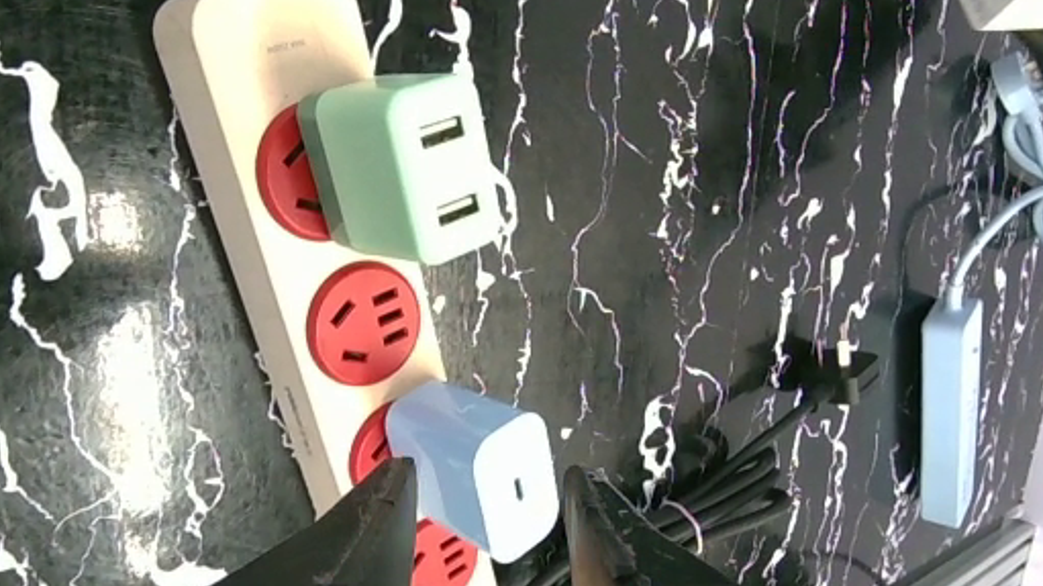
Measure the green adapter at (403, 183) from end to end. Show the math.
True size ≈ 4.2 cm
Edges: (382, 76), (420, 262)
Size in pixels = √((420 − 382)² + (262 − 76)²) = 190 px
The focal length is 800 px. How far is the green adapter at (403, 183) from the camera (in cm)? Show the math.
Depth = focal length × true size / size in pixels = 800 × 4.2 / 190 = 17.7 cm
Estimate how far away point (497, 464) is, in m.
0.217
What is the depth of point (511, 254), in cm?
29.7
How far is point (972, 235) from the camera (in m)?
0.549
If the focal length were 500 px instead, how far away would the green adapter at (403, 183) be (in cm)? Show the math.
Depth = focal length × true size / size in pixels = 500 × 4.2 / 190 = 11.1 cm
